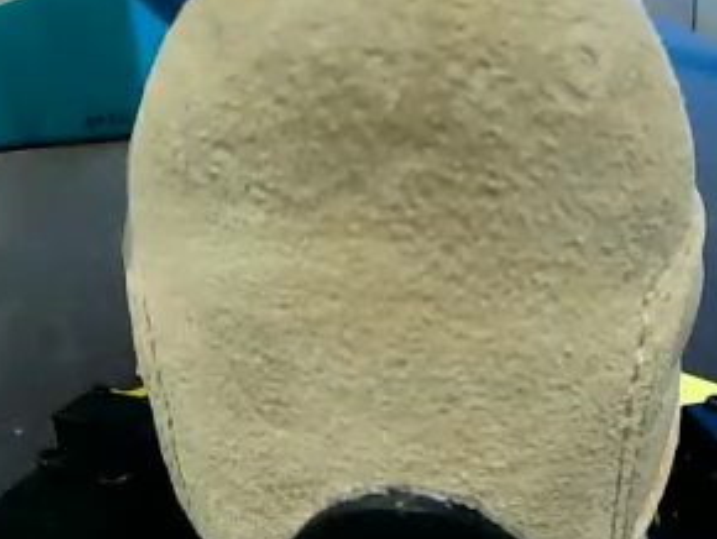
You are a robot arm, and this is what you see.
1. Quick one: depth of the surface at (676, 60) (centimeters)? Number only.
46.0
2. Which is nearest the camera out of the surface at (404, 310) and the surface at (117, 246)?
surface at (404, 310)
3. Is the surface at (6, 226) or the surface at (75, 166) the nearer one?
surface at (6, 226)
